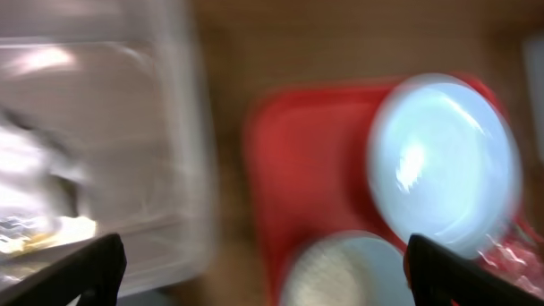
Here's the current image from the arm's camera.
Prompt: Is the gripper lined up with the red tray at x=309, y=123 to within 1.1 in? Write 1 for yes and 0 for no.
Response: 0

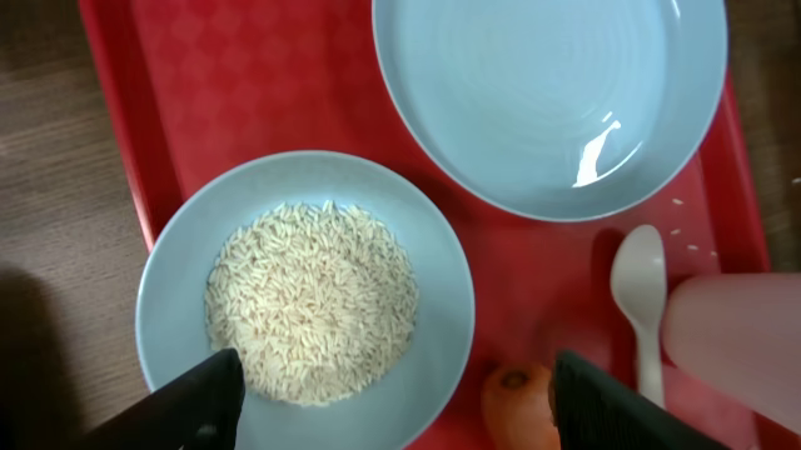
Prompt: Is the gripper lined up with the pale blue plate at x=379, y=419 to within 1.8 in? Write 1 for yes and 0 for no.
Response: 0

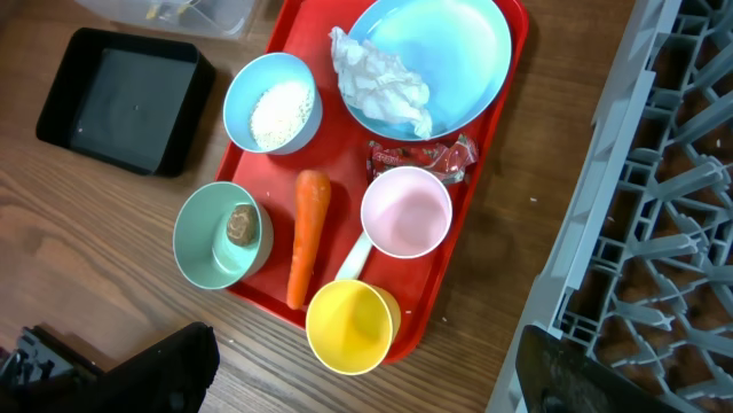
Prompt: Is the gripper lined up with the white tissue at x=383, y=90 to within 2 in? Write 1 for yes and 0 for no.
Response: 1

